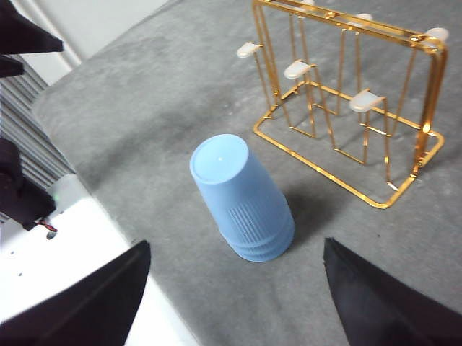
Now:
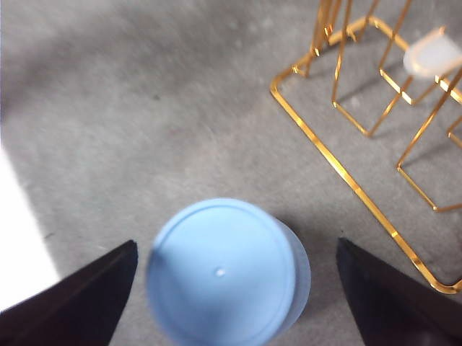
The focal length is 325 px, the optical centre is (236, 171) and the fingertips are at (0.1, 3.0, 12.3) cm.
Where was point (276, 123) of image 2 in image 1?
[260, 146]
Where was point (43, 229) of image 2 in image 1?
[130, 238]
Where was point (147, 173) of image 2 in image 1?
[188, 192]
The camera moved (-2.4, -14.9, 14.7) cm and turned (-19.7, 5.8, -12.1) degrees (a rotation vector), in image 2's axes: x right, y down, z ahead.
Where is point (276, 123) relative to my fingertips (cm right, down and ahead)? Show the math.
Match in image 1: (260, 146)
Lens distortion: small
Without the rotation = (260, 146) rotated by (19.7, -5.8, 12.1) degrees = (245, 29)
Disparity in y = 29 - 123 = -94 px
Pixels from centre = 29 - 171 = -142 px
Depth = (focal length · move down - pixels from centre · move ahead) / disparity = (325 · (-14.9) - (-142) · 14.7) / (-94) = (-4842.5 - (-2087.4)) / (-94) = -2755.1 / (-94) = 29.3 cm
Right of the camera = (x - centre x) · depth / focal length = (276 - 236) · 29.3 / 325 = 3.6 cm
Down from the camera = (y - centre y) · depth / focal length = (123 - 171) · 29.3 / 325 = -4.3 cm
Offset = (right, down, depth) - fingertips = (3.6, -4.3, 29.3) - (0.1, 3.0, 12.3) = (3.5, -7.3, 17.0) cm
Would closing now pinch that exact spot? no
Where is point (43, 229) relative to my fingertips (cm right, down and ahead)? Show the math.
Match in image 1: (130, 238)
Lens distortion: small
Without the rotation = (130, 238) rotated by (19.7, -5.8, 12.1) degrees = (92, 98)
Disparity in y = 98 - 229 = -131 px
Pixels from centre = 98 - 171 = -73 px
Depth = (focal length · move down - pixels from centre · move ahead) / disparity = (325 · (-14.9) - (-73) · 14.7) / (-131) = (-4842.5 - (-1073.1)) / (-131) = -3769.4 / (-131) = 28.8 cm
Right of the camera = (x - centre x) · depth / focal length = (43 - 236) · 28.8 / 325 = -17.1 cm
Down from the camera = (y - centre y) · depth / focal length = (229 - 171) · 28.8 / 325 = 5.1 cm
Offset = (right, down, depth) - fingertips = (-17.1, 5.1, 28.8) - (0.1, 3.0, 12.3) = (-17.2, 2.1, 16.5) cm
Would closing now pinch that exact spot? no
